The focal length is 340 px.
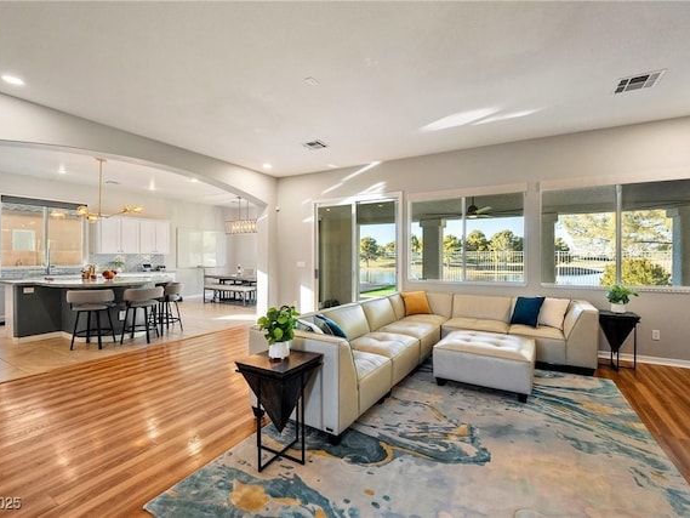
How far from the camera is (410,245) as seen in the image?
5.81 m

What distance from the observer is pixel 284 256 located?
7035mm

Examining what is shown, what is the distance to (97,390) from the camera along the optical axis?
3418mm

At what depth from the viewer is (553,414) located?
2.93 meters

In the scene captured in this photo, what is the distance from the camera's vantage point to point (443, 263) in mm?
5541

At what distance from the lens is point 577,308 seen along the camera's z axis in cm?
400

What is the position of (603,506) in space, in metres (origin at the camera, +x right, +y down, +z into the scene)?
(1.41, 1.35, 1.87)

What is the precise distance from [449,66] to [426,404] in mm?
3020

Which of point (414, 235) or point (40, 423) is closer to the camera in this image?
point (40, 423)

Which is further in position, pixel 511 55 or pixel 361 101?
pixel 361 101

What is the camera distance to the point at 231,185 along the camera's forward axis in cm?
594

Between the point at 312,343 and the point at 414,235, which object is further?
the point at 414,235

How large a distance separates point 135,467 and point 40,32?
3158mm

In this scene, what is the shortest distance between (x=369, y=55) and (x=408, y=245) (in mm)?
3481

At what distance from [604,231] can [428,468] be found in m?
4.18

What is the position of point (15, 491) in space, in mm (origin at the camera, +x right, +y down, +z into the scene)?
(-1932, 1363, 1951)

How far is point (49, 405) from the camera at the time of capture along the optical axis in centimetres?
304

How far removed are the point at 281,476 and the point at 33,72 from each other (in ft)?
12.9

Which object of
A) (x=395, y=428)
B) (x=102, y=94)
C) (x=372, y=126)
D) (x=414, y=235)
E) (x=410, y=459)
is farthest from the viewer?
(x=414, y=235)

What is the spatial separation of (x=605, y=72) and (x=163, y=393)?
5173mm

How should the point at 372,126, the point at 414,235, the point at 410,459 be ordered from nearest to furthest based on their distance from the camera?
1. the point at 410,459
2. the point at 372,126
3. the point at 414,235

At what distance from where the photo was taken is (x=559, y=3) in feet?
7.33

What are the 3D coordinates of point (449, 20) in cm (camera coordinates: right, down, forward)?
(73, -167, 237)
